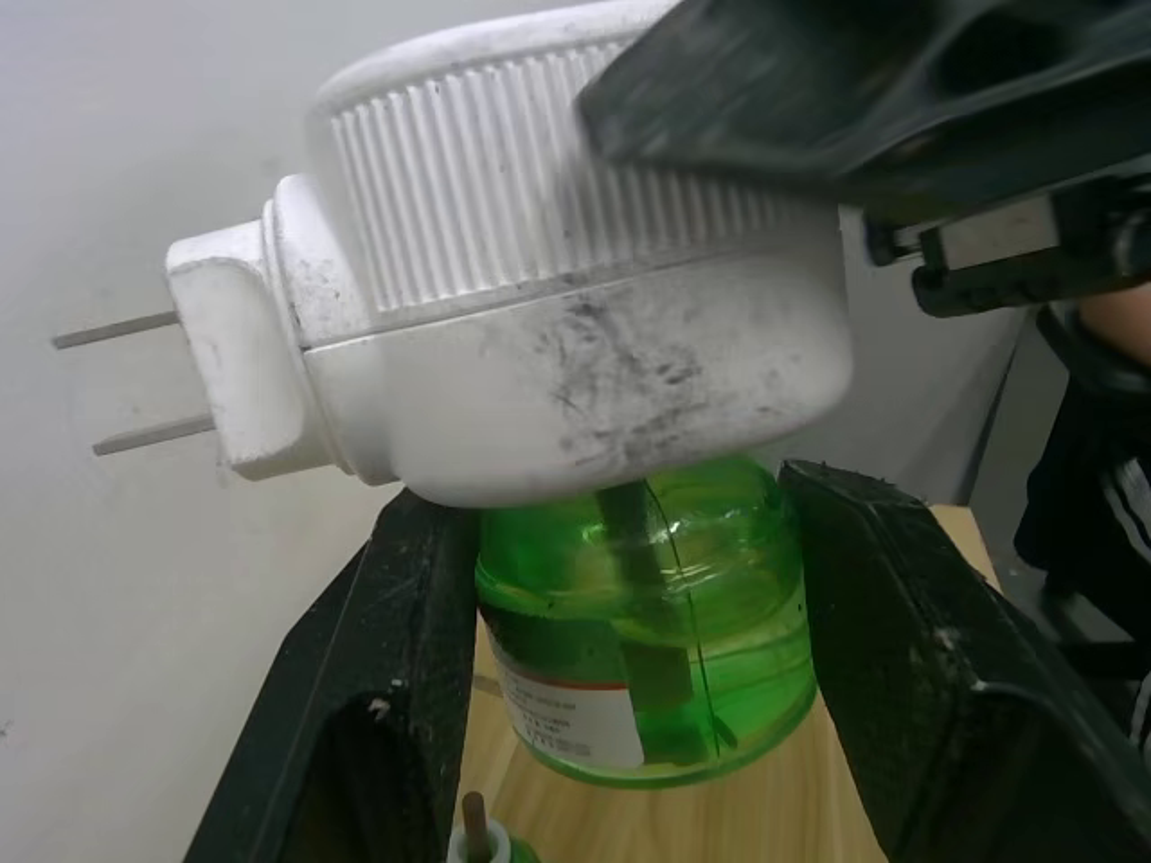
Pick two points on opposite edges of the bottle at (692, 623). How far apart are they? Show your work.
True size ≈ 4.0 cm
Opposite edges: (499, 666), (803, 599)
Size in the image = √((803 - 499)² + (666 - 599)²) = 311 px
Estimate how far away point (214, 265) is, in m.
0.070
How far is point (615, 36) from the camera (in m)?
0.060
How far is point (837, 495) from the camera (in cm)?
8.1
